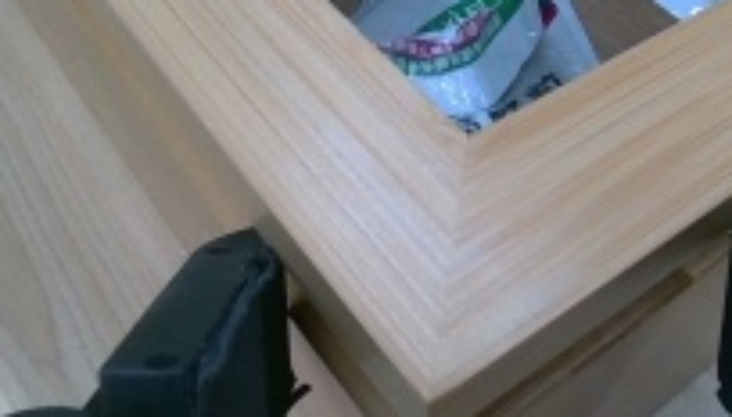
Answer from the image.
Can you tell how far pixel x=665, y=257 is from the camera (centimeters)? Approximately 8.2 centimeters.
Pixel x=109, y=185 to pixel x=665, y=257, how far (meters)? It comes to 0.167 meters.
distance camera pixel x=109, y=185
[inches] 8.5 inches from the camera.
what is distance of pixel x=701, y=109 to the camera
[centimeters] The camera is 8.9 centimeters from pixel x=701, y=109.
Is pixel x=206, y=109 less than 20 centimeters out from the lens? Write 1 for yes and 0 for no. 1
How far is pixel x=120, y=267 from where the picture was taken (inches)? Looks like 7.9 inches.
